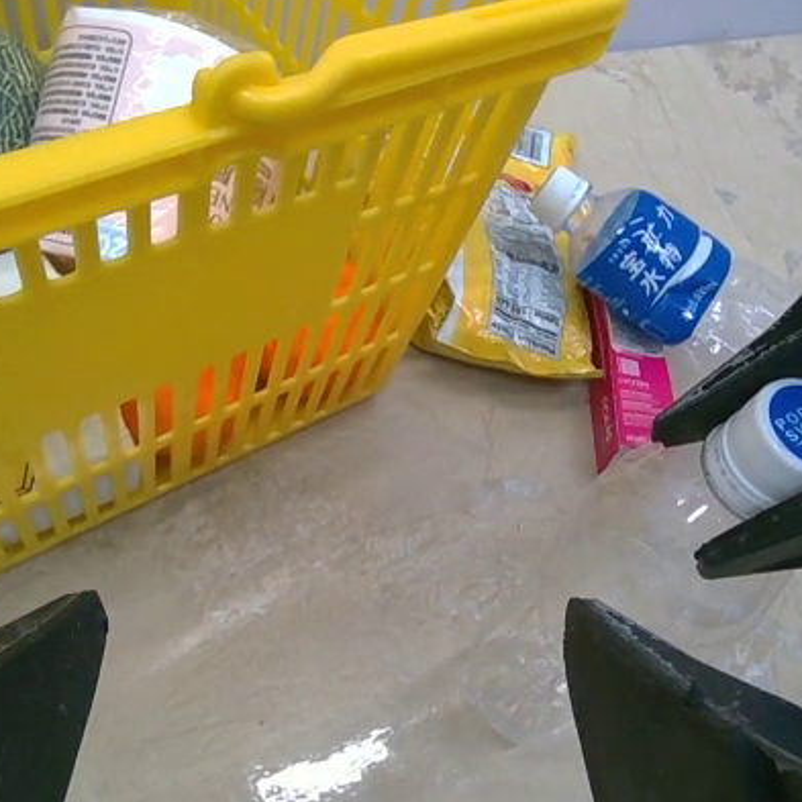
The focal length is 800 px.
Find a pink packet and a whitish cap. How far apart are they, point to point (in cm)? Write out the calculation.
Pink packet: pixel (631, 384), depth ~ 44.3 cm
Whitish cap: pixel (564, 196), depth ~ 43.9 cm
Difference across the image ~ 11.1 cm
Depth difference = 44.3 - 43.9 = 0.4 cm
Straight-line distance = sqrt(difference across the image**2 + depth difference**2) = sqrt(11.1**2 + 0.4**2) = 11.1 cm
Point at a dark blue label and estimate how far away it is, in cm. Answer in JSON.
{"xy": [658, 264], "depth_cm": 43.0}
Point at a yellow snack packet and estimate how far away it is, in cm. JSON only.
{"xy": [515, 292], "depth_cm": 46.1}
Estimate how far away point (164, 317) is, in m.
0.26
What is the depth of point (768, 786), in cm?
7.9
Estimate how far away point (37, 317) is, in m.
0.23
